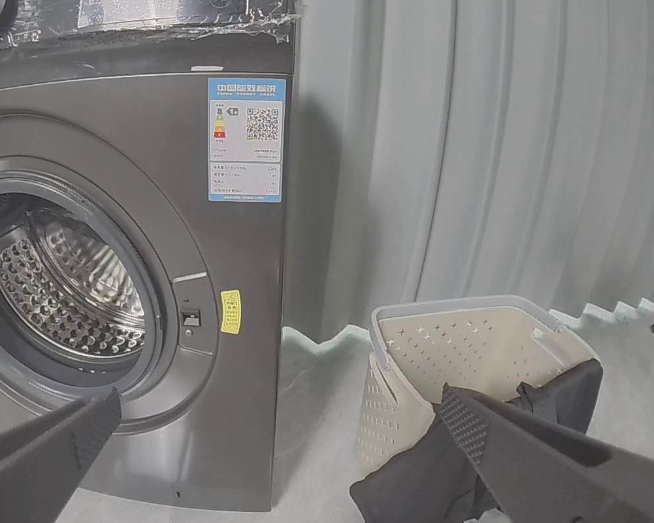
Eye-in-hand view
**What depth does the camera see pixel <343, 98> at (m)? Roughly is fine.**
about 0.76 m

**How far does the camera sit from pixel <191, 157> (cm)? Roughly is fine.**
about 28 cm

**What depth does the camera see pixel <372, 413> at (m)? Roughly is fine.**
about 0.62 m

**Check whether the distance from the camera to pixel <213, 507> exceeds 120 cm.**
no

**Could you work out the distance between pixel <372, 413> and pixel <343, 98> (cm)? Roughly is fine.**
about 69 cm

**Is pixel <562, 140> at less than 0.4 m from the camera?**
no

